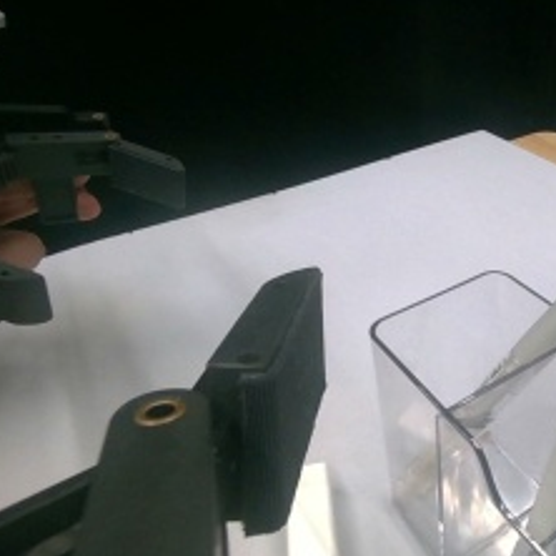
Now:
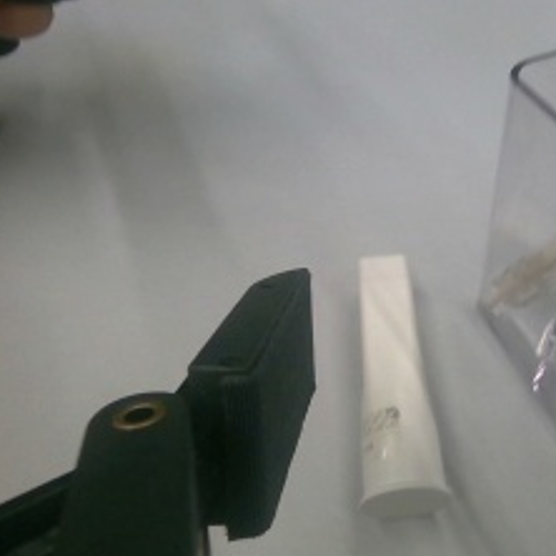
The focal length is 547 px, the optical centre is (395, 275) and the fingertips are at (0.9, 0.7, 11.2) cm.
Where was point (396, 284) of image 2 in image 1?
[318, 489]
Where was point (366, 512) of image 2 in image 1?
out of view
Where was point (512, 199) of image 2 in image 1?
[411, 404]
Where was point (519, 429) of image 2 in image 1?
out of view
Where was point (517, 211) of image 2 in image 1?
[415, 413]
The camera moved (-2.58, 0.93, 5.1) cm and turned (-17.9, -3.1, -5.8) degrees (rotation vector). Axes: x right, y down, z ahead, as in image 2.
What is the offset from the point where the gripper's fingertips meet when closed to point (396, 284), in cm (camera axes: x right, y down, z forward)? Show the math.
In image 1: (318, 489)
Lens distortion: small
With the camera's turn undone = (318, 489) rotated by (17.9, 3.1, 5.8) degrees = (341, 301)
Parallax in x = 341 − 396 = -55 px
Pixels from centre = 341 − 395 = -54 px
Depth = (focal length × move right − pixels from centre × move ahead) ÷ parallax = (547 × (-2.58) − (-54) × 5.1) ÷ (-55) = (-1411.26 − (-275.4)) ÷ (-55) = -1135.86 ÷ (-55) = 20.7 cm
Right of the camera = (x − centre x) × depth ÷ focal length = (396 − 395) × 20.7 ÷ 547 = 0.0 cm
Down from the camera = (y − centre y) × depth ÷ focal length = (284 − 275) × 20.7 ÷ 547 = 0.3 cm
Offset = (right, down, depth) − fingertips = (0.0, 0.3, 20.7) − (0.9, 0.7, 11.2) = (-0.9, -0.4, 9.5) cm
Between the fingers? no
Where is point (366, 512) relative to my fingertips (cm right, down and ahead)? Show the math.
In image 1: out of view, so can't triangulate
Depth ≈ 15.8 cm
Right of the camera = (x − centre x) × depth ÷ focal length = (366 − 395) × 15.8 ÷ 547 = -0.8 cm
Down from the camera = (y − centre y) × depth ÷ focal length = (512 − 275) × 15.8 ÷ 547 = 6.8 cm
Offset = (right, down, depth) − fingertips = (-0.8, 6.8, 15.8) − (0.9, 0.7, 11.2) = (-1.7, 6.1, 4.6) cm
Between the fingers? no
